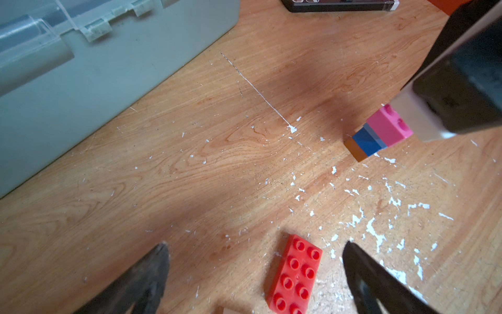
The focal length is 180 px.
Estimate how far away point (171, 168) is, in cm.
21.3
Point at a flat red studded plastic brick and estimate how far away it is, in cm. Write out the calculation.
Pixel: (295, 274)
Edges: (277, 270), (313, 284)
Size in the image = sqrt((313 - 277)^2 + (284 - 270)^2) = 39 px
Real size ≈ 3.6 cm
Distance = focal length * real size / size in the image = 180 * 3.6 / 39 = 16.6 cm
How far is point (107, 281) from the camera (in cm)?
16.5
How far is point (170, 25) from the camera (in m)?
0.210
